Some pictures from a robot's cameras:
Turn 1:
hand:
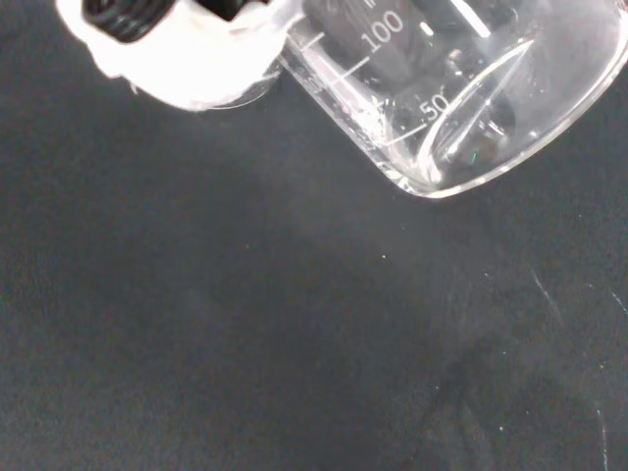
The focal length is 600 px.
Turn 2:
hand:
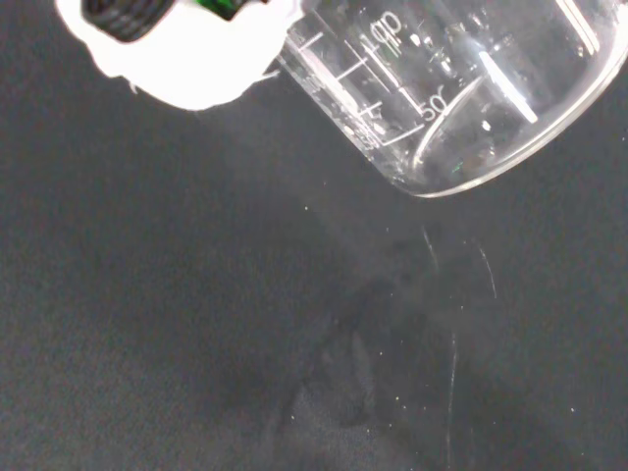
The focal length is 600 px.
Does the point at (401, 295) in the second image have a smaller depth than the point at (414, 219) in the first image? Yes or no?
No
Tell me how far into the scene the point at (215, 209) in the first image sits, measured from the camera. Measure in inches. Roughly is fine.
10
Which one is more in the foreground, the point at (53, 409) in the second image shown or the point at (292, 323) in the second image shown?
point at (53, 409) in the second image shown
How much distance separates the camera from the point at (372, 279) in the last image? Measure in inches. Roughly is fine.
12
